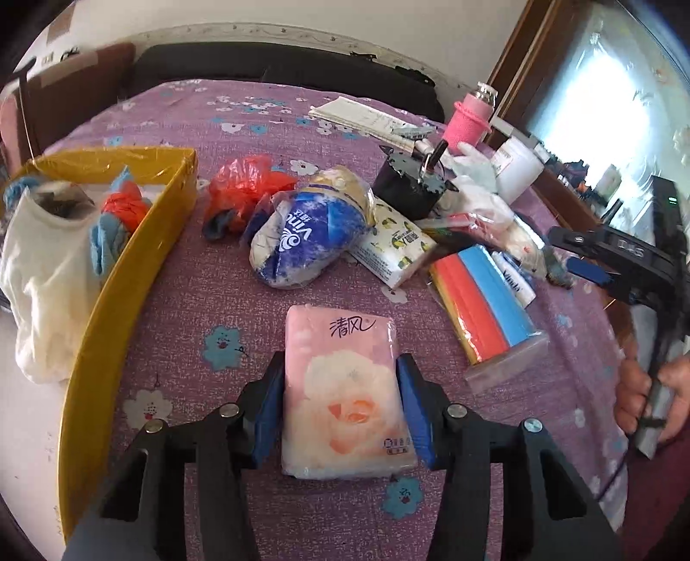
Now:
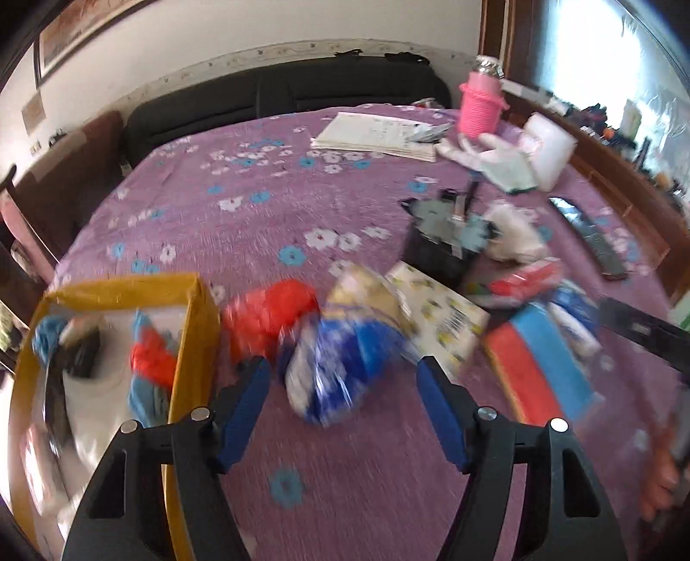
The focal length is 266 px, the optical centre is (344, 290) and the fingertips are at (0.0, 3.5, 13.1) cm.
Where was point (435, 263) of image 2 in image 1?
[397, 199]
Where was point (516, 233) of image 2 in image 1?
[473, 195]
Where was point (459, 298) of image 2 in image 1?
[414, 226]
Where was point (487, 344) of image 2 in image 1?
[432, 264]
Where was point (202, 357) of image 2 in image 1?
[170, 226]
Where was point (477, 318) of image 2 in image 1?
[427, 241]
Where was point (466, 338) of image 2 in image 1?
[416, 249]
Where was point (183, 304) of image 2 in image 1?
[165, 181]
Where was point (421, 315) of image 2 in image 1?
[381, 224]
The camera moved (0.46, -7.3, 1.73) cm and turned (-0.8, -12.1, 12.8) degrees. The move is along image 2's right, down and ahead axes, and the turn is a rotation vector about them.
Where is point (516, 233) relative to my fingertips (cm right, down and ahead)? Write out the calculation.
Same point in image 1: (473, 195)
Lens distortion: too large to triangulate
Depth ≈ 18.9 cm
Right of the camera ≈ 14.8 cm
Down from the camera ≈ -4.8 cm
Offset = (right, down, depth) - fingertips = (14.8, -4.8, 18.9) - (0.0, 3.5, 13.1) = (14.8, -8.3, 5.8) cm
Is that point where the fingertips would close? no
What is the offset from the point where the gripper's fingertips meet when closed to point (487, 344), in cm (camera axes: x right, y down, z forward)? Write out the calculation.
Same point in image 1: (432, 264)
Lens distortion: too large to triangulate
Depth ≈ 15.2 cm
Right of the camera ≈ 9.3 cm
Down from the camera ≈ 3.5 cm
Offset = (right, down, depth) - fingertips = (9.3, 3.5, 15.2) - (0.0, 3.5, 13.1) = (9.3, 0.0, 2.1) cm
Is that point where the fingertips would close? no
